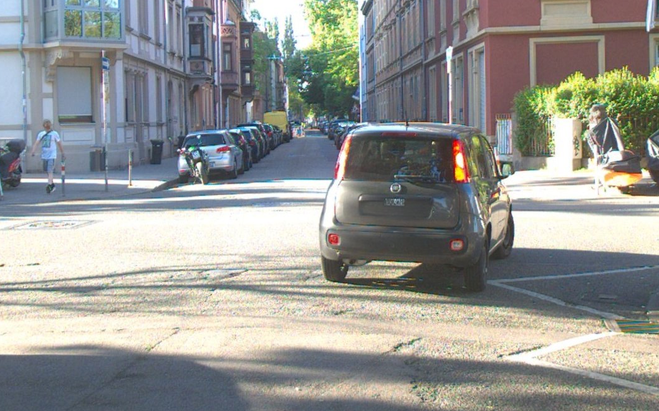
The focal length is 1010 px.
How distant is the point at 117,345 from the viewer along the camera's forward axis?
23.3 ft

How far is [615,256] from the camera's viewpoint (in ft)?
38.6

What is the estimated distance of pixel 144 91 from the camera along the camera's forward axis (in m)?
40.4

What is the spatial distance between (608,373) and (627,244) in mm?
6464

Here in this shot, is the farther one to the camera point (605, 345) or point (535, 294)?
point (535, 294)

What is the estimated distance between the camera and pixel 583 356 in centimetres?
691

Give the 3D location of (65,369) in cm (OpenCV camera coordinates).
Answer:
(-168, 99, 651)

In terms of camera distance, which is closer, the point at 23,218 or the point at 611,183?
the point at 23,218

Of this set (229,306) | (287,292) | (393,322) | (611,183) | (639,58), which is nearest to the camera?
(393,322)

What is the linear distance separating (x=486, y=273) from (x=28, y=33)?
1028 inches

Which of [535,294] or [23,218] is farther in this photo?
[23,218]

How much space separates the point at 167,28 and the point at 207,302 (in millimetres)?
39089

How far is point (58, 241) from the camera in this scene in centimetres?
1400

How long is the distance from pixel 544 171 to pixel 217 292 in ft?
58.6

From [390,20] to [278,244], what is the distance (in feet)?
182

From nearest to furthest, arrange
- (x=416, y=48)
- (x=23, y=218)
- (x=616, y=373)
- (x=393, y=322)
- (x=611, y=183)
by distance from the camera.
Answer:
1. (x=616, y=373)
2. (x=393, y=322)
3. (x=23, y=218)
4. (x=611, y=183)
5. (x=416, y=48)

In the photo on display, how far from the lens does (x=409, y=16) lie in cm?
5487

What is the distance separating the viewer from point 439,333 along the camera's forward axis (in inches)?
294

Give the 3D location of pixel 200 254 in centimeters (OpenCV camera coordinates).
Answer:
(-153, 55, 1208)

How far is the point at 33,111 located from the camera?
32.4 meters

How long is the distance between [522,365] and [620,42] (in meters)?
24.8

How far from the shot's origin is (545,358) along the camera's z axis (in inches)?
264

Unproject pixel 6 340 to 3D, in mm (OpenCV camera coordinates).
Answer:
(-2393, 948, 7570)
